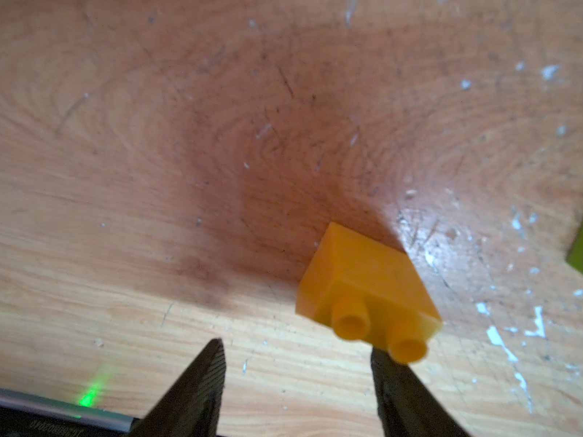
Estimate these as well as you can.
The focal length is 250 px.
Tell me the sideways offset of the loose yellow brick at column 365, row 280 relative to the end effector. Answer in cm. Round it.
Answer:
2 to the right
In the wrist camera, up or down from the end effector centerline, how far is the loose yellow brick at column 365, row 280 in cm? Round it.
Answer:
4 up
